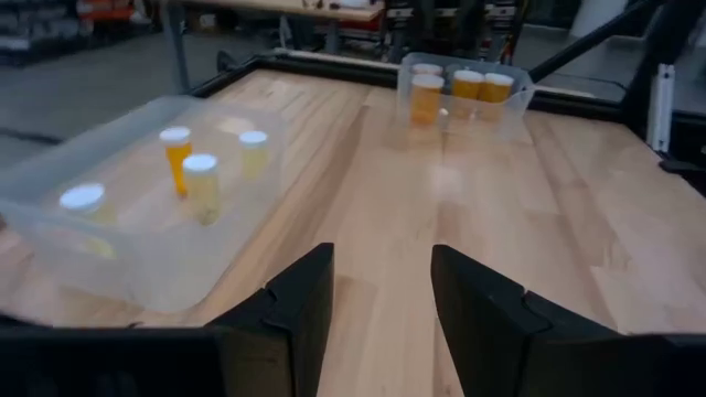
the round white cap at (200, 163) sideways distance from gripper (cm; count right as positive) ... -14.0
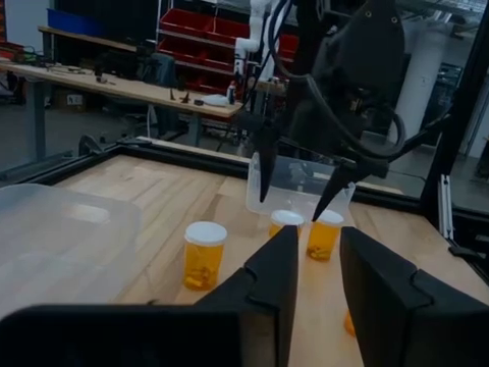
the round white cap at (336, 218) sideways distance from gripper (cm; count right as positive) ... 5.3
